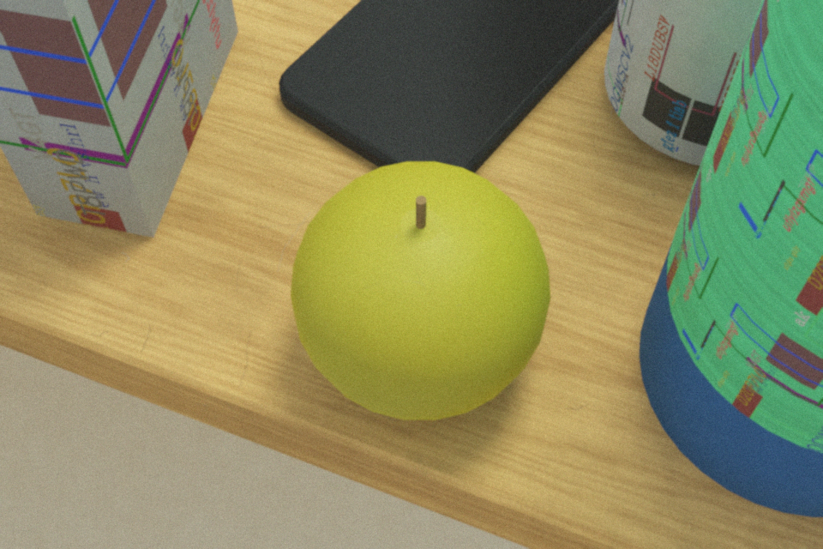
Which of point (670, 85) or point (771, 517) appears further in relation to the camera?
point (670, 85)

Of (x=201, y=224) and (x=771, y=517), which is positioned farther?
(x=201, y=224)

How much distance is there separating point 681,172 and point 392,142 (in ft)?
0.300

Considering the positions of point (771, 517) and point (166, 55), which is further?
point (166, 55)

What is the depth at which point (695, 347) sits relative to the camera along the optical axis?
258mm

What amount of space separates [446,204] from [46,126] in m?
0.112

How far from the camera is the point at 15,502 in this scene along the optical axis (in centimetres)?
106.3

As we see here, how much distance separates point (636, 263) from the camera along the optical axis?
32.3 centimetres

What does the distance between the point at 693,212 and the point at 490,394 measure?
2.64 inches

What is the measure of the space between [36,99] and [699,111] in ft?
0.604

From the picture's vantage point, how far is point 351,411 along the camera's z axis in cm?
29.9

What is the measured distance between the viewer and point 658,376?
0.942 feet

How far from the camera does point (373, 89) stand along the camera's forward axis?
347mm

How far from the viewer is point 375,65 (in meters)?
0.352

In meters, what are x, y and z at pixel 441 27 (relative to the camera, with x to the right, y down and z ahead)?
(0.010, -0.083, 0.361)

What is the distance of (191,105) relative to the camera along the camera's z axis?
338 mm

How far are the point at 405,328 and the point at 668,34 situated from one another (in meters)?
0.118

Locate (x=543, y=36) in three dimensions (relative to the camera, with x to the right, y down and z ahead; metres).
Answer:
(0.044, -0.079, 0.359)

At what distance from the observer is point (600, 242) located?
327 mm

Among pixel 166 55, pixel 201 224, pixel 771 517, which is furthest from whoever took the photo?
pixel 201 224

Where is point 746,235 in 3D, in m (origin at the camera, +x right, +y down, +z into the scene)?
(0.067, -0.008, 0.217)

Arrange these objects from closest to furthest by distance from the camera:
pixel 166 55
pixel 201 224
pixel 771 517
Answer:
pixel 771 517
pixel 166 55
pixel 201 224

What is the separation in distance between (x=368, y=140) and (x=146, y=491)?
0.814 meters
